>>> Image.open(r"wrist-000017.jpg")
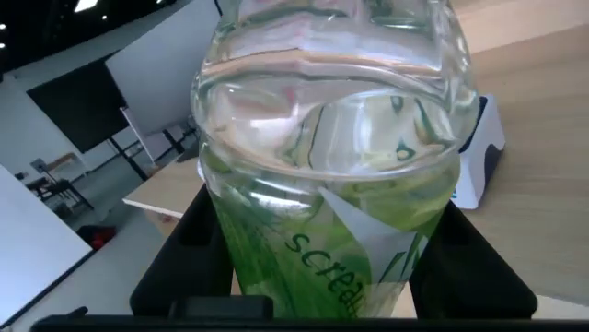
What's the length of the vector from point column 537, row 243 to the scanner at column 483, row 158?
102 mm

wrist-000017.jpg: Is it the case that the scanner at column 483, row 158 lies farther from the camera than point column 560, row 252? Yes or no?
yes

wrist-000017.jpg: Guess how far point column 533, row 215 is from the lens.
276 mm

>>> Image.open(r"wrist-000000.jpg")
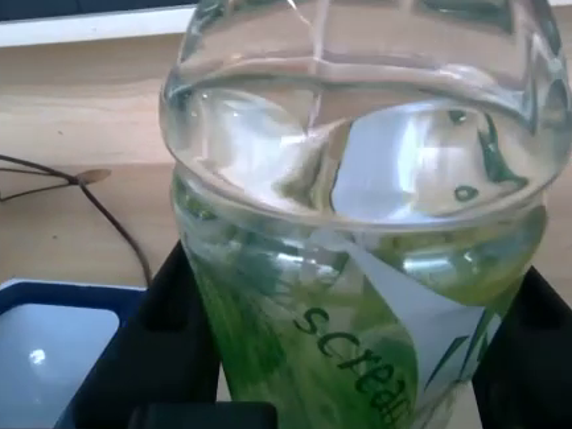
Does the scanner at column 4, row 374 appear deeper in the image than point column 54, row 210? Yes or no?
no

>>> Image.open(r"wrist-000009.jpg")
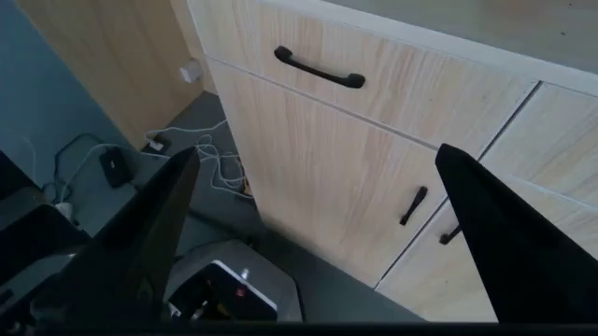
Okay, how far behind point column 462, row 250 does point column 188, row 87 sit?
990 mm

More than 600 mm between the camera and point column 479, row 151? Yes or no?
no

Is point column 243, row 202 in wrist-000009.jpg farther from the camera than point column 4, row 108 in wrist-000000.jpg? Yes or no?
yes

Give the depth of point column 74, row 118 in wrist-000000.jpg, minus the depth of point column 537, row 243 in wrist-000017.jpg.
226 mm

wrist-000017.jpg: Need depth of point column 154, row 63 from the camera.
946 mm

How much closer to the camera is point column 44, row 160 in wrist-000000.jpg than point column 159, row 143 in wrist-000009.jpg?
843 mm

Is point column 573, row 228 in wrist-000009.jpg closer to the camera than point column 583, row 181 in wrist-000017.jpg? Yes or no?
no

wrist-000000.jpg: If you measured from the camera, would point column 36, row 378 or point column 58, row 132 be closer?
point column 36, row 378

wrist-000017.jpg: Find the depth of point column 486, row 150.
327 mm

